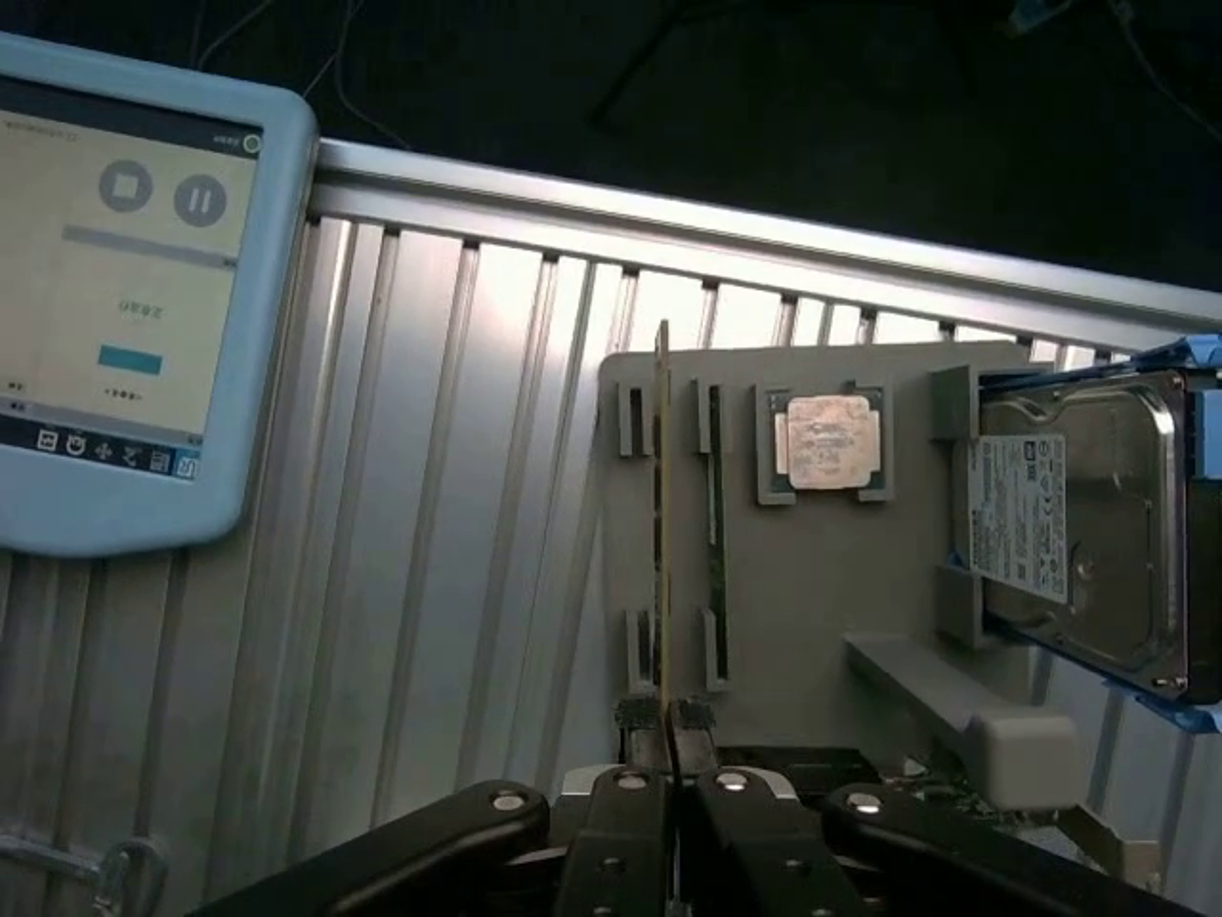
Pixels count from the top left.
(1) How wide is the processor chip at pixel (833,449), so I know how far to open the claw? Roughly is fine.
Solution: about 4cm
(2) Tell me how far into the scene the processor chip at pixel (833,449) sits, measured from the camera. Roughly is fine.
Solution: about 35cm
